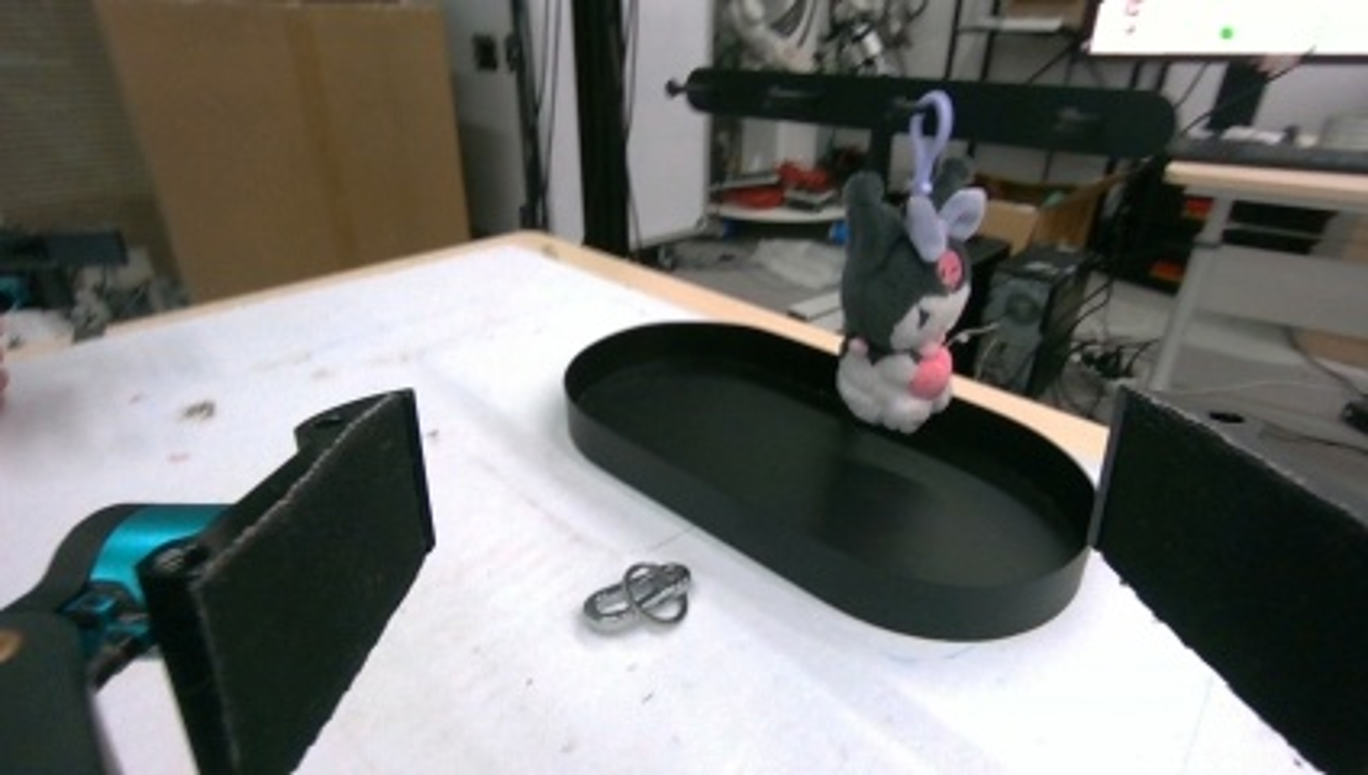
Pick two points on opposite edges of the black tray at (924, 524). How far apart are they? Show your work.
Real size ≈ 28.8 cm
Opposite edges: (564, 386), (1081, 570)
Size in pixels = sqrt((1081 - 564)^2 + (570 - 386)^2) = 549 px
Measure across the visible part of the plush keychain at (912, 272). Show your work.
Real size ≈ 15.5 cm
Opposite edges: (907, 431), (919, 102)
Size in pixels = sqrt((919 - 907)^2 + (431 - 102)^2) = 329 px
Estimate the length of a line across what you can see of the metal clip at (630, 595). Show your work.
Real size ≈ 4.1 cm
Opposite edges: (587, 600), (686, 589)
Size in pixels = sqrt((686 - 587)^2 + (600 - 589)^2) = 100 px
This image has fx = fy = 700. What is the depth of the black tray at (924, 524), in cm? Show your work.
Distance from the camera = focal length * real size / size in pixels = 700 * 28.8 / 549 = 36.7 cm
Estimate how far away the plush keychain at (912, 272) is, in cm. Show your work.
Distance from the camera = focal length * real size / size in pixels = 700 * 15.5 / 329 = 33.0 cm
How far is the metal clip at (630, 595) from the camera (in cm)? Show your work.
Distance from the camera = focal length * real size / size in pixels = 700 * 4.1 / 100 = 28.7 cm
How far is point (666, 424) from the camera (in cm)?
42.1
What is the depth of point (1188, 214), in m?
2.196
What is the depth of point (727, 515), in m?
0.319
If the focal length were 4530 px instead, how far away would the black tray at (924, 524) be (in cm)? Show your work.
Distance from the camera = focal length * real size / size in pixels = 4530 * 28.8 / 549 = 237.6 cm
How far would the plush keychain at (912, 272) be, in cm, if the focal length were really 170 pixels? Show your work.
Distance from the camera = focal length * real size / size in pixels = 170 * 15.5 / 329 = 8.0 cm
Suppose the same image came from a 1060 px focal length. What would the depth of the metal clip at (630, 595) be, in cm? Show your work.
Distance from the camera = focal length * real size / size in pixels = 1060 * 4.1 / 100 = 43.5 cm
